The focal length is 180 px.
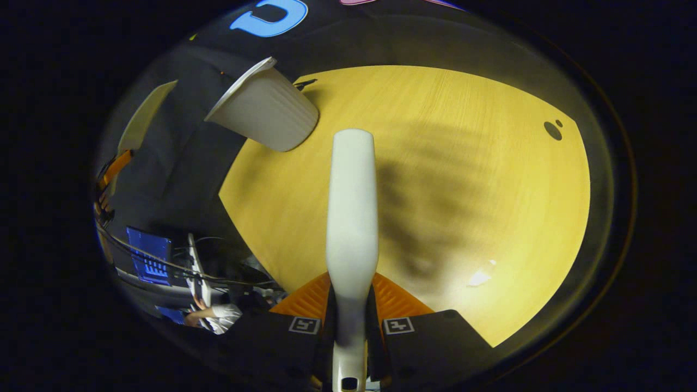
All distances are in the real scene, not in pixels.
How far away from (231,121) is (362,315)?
42.2 centimetres

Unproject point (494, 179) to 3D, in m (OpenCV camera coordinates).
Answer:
(0.229, -0.037, 0.203)

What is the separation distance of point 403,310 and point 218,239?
1.351m

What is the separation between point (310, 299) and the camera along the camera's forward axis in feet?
0.303

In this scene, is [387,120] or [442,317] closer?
[442,317]

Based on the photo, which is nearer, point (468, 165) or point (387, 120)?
point (468, 165)

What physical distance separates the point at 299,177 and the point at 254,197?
7.74 inches

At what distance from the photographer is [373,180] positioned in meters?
0.114

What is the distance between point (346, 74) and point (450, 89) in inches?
13.71

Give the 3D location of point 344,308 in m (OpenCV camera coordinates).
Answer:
(-0.003, 0.079, 0.092)

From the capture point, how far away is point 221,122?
0.877ft

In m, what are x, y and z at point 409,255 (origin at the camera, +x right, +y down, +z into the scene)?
(0.092, 0.096, 0.246)

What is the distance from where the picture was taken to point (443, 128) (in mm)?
260

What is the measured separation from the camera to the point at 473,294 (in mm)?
176

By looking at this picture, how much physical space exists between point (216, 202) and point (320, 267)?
0.948 metres

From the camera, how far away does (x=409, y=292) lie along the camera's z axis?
0.745 ft

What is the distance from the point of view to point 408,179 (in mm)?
275

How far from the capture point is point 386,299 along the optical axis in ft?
0.305

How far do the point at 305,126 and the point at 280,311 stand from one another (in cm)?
43.0

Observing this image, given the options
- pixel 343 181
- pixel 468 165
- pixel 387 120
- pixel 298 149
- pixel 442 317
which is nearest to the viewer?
pixel 442 317

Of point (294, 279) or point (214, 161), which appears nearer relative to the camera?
point (294, 279)

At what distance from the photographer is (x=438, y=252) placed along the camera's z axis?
22.5 centimetres

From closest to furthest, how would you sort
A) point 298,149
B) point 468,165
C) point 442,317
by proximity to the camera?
point 442,317, point 468,165, point 298,149
